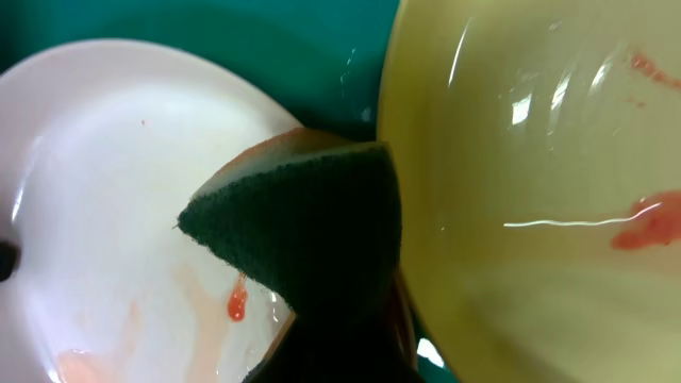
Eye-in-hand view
I need to know which of point [329, 199] and point [76, 147] is farther from the camera. Answer in a sentence.

Ranking point [329, 199] and point [76, 147] by depth, the farther comes out as point [76, 147].

Tell me the distance between the camera and point [225, 95]. (in cm) Tell me briefly.

Point [225, 95] has a depth from the camera of 10.9 centimetres.

Between point [650, 103] and point [55, 183], how much farther out is the latter, in cm? Answer in a sentence.

How much farther point [55, 183] is than point [650, 103] from the camera: 5.8 centimetres.

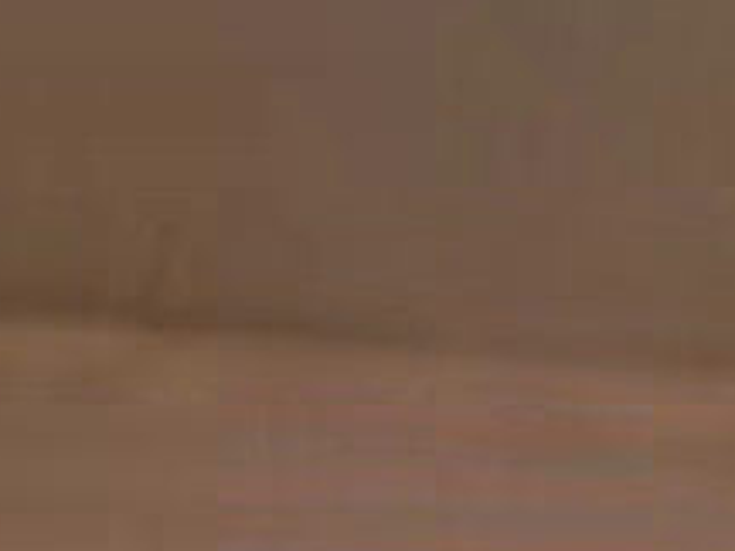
I need to know which of point [478, 406] and point [304, 539] is farther from the camera. Answer in a sentence.

Ranking point [478, 406] and point [304, 539] by depth, the farther comes out as point [478, 406].

Tell me the distance between the camera and point [301, 253]. (in cm) Tell me briefly.

Point [301, 253] has a depth from the camera of 63.8 centimetres.

Between point [76, 505] and point [614, 222], how much farther out is the latter, in cm? Answer in a sentence.

How much farther point [614, 222] is than point [76, 505] from the camera: 15.7 centimetres.

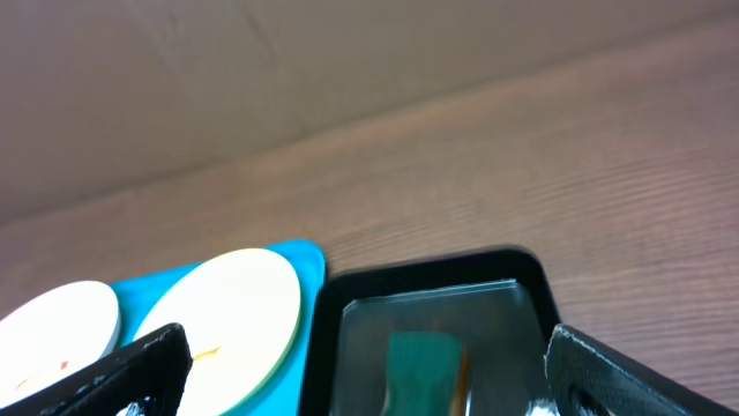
I need to know which of point [581, 325] and point [371, 303] is farther from the camera. Answer in a sentence.

Ranking point [581, 325] and point [371, 303] by depth, the farther comes out as point [371, 303].

Tell me the distance between the camera and point [81, 29]. (in cm) Tell me briefly.

Point [81, 29] has a depth from the camera of 52.4 centimetres.

Between point [271, 306] and point [516, 135], how much farther out is the latter, in cm? Answer in a sentence.

How much farther point [516, 135] is than point [271, 306] from the camera: 8.3 centimetres.

